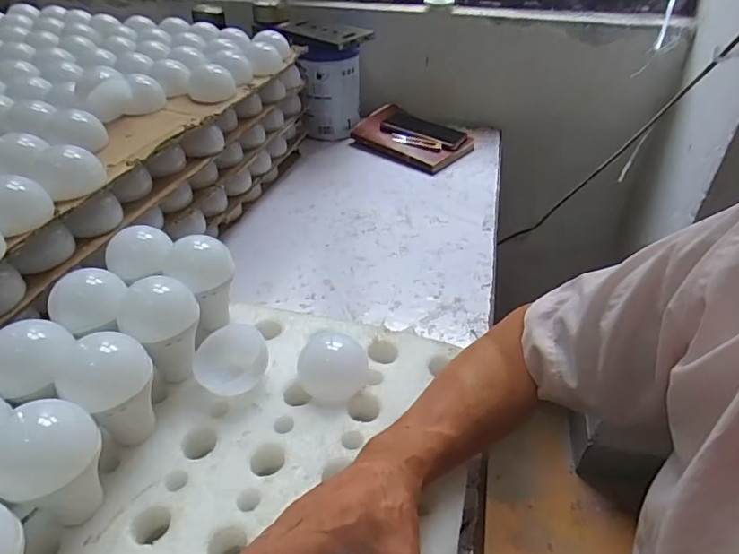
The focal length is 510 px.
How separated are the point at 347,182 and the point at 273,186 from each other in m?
0.13

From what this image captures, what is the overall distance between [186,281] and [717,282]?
1.341ft

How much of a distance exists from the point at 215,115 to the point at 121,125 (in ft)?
0.39

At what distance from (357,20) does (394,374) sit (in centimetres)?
79.4

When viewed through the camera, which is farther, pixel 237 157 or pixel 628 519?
pixel 628 519

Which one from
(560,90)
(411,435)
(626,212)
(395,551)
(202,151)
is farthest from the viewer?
(626,212)

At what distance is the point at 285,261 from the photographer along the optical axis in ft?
2.45

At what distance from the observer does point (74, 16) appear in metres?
0.93

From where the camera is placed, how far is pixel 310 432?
17.28 inches

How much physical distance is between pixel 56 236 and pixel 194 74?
1.106 ft

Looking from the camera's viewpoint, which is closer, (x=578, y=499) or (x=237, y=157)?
(x=237, y=157)

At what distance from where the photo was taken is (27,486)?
0.32 meters

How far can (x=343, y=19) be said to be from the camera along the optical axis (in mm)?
1030

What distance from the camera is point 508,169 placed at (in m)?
1.17

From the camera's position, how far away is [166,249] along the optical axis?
1.674 ft

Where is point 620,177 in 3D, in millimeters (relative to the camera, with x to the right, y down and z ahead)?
(508, -203, 1041)

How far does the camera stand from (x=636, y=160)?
3.380ft

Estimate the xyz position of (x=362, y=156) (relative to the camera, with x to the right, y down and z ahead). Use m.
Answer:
(-0.013, -0.237, 1.008)

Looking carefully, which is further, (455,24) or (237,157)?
(455,24)

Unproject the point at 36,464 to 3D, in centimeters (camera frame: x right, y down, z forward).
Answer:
(-21.2, 11.9, 32.6)

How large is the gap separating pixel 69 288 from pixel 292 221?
1.328 feet

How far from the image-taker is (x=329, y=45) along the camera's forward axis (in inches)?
35.77

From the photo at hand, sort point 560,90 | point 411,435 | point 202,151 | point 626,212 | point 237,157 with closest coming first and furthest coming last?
point 411,435
point 202,151
point 237,157
point 560,90
point 626,212
